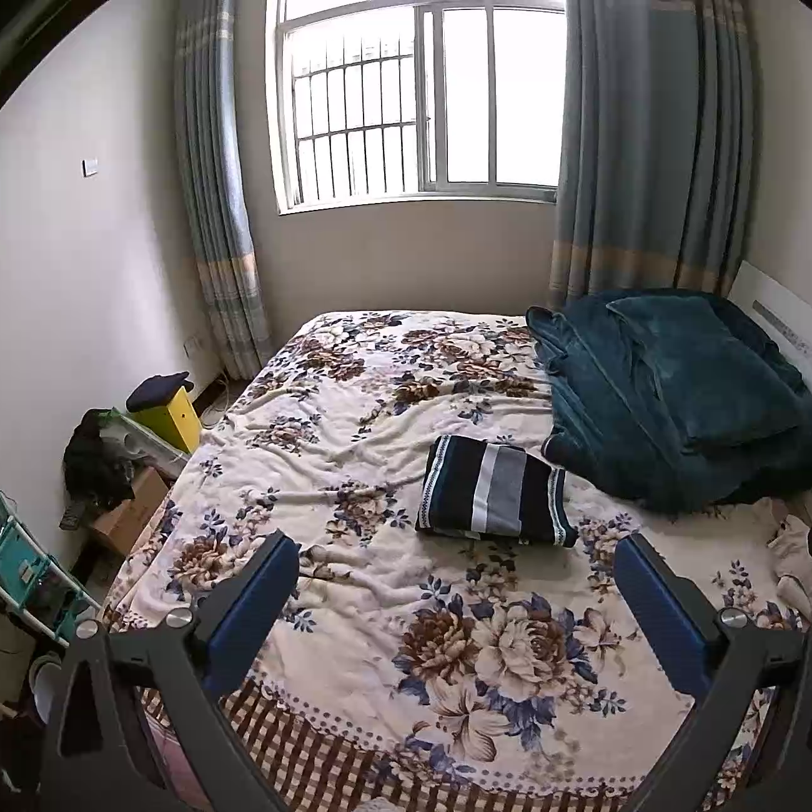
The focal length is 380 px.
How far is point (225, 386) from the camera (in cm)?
228.4
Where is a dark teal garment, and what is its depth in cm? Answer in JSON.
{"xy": [615, 432], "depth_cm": 97.5}
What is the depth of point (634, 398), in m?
0.999
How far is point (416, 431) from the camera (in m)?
1.139
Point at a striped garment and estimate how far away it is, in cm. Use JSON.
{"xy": [483, 489], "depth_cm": 86.3}
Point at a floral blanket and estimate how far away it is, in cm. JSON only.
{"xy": [425, 672], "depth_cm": 60.8}
